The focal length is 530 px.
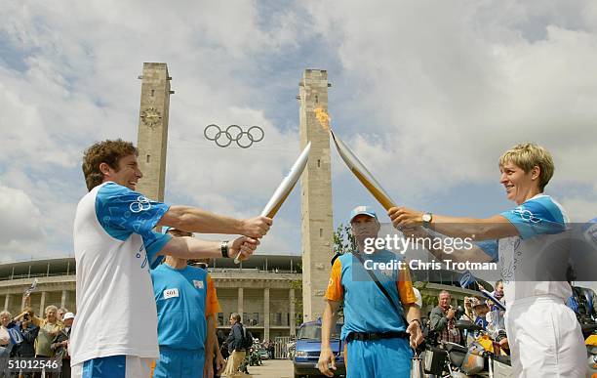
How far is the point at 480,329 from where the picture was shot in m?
6.75

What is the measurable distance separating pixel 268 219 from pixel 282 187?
0.40m

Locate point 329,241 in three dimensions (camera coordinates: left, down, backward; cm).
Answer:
(-216, 371, -3738)

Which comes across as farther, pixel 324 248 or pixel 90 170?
pixel 324 248

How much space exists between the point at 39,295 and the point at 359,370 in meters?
68.3

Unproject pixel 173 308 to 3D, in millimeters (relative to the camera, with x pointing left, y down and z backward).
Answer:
(1160, 1101, -4910)

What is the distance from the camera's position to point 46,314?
11.8 metres

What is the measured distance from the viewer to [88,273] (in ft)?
9.45

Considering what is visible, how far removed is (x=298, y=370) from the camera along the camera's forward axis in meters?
14.7

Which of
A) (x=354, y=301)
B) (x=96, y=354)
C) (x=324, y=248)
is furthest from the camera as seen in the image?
(x=324, y=248)

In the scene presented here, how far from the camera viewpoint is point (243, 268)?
72.9 meters

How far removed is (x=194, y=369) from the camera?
15.8 feet

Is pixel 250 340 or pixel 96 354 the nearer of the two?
pixel 96 354

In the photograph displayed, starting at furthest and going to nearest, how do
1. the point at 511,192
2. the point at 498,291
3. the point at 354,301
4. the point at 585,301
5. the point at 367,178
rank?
1. the point at 498,291
2. the point at 585,301
3. the point at 354,301
4. the point at 367,178
5. the point at 511,192

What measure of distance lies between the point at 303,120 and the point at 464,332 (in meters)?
30.0

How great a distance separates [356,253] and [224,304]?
5813cm

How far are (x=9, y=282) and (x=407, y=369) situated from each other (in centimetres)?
6953

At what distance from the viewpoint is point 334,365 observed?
4738 millimetres

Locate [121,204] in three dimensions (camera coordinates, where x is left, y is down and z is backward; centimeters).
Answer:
(98, 9, -293)

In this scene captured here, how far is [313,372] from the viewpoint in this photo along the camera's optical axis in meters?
14.5

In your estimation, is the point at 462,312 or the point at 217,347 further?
the point at 462,312

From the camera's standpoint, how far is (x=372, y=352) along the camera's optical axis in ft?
14.4

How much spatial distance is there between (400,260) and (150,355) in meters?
2.62
